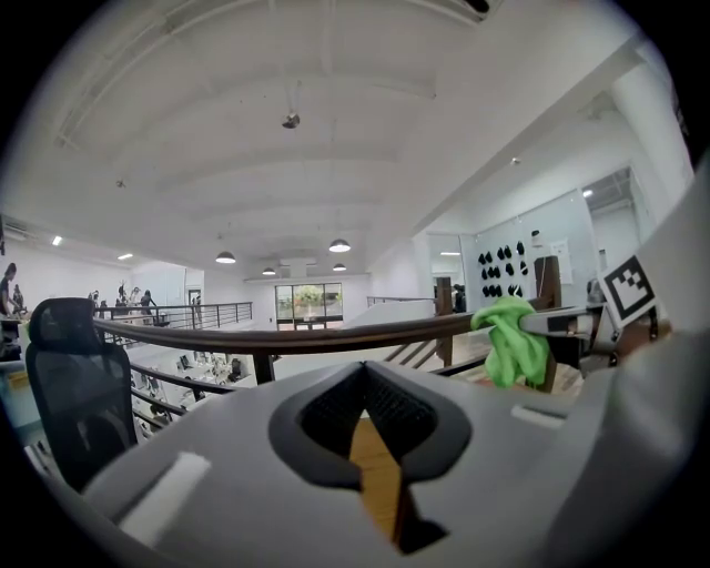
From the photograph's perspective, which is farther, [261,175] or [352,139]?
[261,175]

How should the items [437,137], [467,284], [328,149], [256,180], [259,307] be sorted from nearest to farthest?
[437,137] → [328,149] → [256,180] → [467,284] → [259,307]

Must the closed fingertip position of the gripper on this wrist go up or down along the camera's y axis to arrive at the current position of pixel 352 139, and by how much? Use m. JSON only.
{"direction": "up", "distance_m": 2.356}

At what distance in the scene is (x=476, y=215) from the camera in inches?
126.43

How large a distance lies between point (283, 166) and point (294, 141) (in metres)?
0.616

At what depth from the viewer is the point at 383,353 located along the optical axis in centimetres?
199.8

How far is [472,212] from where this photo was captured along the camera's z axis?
3349 millimetres

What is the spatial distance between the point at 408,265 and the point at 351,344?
322.2 cm

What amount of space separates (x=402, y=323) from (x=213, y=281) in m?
6.373

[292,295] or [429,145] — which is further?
[292,295]

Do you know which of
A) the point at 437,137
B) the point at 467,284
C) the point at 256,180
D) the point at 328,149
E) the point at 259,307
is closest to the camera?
the point at 437,137

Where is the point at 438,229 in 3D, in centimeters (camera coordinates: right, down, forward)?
(173.6, -111.6, 331.8)

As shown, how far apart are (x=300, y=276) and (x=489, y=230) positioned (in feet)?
19.678

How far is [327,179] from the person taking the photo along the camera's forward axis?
10.117 ft

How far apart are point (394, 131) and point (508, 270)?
127.07 inches

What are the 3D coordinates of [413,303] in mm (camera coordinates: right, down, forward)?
(752, 320, 2215)

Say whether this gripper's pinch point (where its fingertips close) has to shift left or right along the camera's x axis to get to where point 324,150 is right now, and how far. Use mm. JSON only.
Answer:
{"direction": "left", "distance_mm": 596}

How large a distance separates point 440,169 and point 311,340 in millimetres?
2274

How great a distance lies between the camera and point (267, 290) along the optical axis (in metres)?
6.075

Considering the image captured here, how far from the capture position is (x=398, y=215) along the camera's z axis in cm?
328.1

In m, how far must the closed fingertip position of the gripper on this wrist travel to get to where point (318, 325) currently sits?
6.516

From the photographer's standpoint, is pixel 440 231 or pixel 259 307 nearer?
pixel 440 231

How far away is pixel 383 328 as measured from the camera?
54.5 cm

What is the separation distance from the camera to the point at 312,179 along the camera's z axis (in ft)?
9.892

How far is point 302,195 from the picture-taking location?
11.311 ft

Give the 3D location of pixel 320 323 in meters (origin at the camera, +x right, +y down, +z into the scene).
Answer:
(-1.504, 1.676, 6.226)

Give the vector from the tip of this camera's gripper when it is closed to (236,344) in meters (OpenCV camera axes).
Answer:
(-0.419, 0.163, 0.355)
